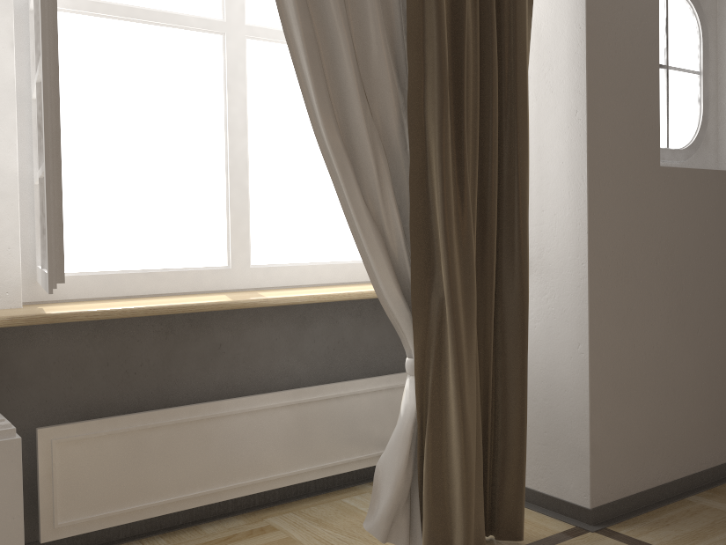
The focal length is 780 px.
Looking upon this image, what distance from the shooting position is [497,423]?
2.58 m

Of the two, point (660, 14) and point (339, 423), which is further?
point (660, 14)

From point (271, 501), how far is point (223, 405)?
49 centimetres

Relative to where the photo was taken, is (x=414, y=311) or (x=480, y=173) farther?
(x=480, y=173)

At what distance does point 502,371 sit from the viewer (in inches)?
101

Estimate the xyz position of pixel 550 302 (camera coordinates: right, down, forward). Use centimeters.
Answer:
(67, 11, 278)

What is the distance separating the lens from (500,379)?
256 centimetres

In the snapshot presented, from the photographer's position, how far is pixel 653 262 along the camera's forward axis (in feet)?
9.32

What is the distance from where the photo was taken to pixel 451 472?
238cm

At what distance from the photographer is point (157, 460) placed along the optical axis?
2612 millimetres

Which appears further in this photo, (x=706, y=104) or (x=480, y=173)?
(x=706, y=104)

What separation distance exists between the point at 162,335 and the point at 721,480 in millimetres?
2246

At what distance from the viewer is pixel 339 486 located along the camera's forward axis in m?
3.15

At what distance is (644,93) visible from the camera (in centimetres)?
278

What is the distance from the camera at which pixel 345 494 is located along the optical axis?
3.07 metres

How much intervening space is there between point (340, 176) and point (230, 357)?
0.94 meters

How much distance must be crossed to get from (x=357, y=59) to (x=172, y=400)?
1331 millimetres

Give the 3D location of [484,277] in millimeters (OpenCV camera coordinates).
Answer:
(399, 17, 2553)

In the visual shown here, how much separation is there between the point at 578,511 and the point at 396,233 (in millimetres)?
1193

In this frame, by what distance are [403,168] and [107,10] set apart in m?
1.19

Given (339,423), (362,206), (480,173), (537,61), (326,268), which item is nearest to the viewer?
(362,206)

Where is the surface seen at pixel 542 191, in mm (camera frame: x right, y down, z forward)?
(645, -291, 2782)

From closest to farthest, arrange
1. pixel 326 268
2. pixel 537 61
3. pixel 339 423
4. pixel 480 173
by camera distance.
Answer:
pixel 480 173 < pixel 537 61 < pixel 339 423 < pixel 326 268
